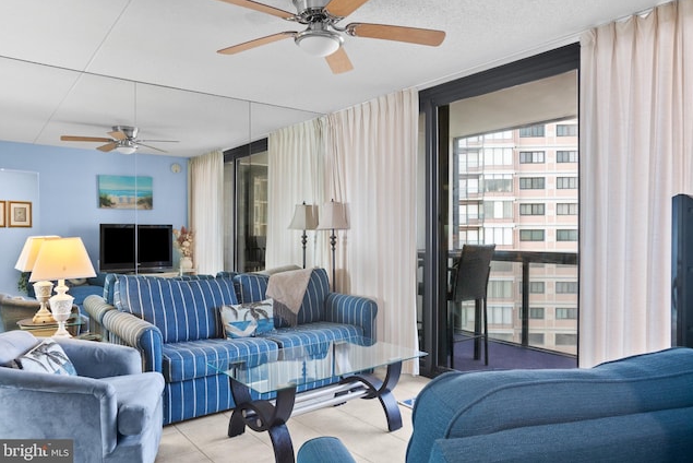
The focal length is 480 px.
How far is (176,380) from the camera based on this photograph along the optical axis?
3.04m

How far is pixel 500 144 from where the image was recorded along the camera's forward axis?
3.68m

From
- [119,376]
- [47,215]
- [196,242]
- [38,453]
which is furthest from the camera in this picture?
[196,242]

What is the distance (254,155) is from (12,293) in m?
2.23

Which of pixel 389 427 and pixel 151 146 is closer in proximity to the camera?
pixel 389 427

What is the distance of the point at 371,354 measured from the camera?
9.80ft

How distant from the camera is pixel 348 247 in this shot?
472 centimetres

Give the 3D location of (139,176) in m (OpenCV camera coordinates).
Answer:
(-1.67, -0.44, 3.90)

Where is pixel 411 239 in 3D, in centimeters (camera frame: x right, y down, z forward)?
(56, 7, 412)

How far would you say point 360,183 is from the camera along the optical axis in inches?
181

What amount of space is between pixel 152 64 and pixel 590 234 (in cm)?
315

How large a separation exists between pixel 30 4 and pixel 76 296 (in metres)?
2.07

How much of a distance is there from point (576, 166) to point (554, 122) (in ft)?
1.19

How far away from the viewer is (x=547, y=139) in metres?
3.39

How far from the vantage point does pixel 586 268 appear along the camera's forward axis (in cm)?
297

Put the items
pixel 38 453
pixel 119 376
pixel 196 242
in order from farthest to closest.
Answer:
pixel 196 242
pixel 119 376
pixel 38 453

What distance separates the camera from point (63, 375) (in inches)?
89.4

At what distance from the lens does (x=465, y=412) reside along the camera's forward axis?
2.15ft

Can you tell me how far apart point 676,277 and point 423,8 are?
183 cm

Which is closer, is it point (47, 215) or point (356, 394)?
point (356, 394)

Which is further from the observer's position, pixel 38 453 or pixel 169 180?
pixel 169 180

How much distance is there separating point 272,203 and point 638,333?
325 centimetres

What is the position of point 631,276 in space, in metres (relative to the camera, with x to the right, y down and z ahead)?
(1.61, 0.26, 2.74)
